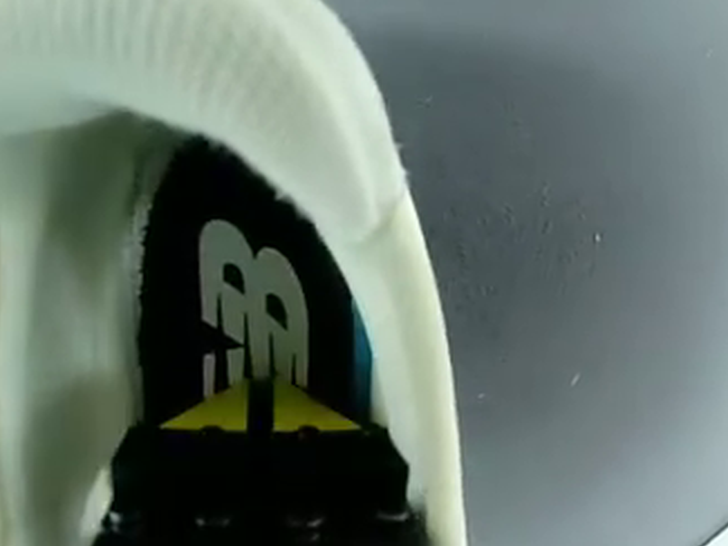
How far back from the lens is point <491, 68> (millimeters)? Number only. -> 148
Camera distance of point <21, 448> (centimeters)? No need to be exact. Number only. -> 6
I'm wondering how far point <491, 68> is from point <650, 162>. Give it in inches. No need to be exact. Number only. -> 3
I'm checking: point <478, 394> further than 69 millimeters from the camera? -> yes
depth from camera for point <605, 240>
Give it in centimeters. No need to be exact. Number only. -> 16
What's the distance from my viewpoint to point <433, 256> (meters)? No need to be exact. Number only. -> 0.15
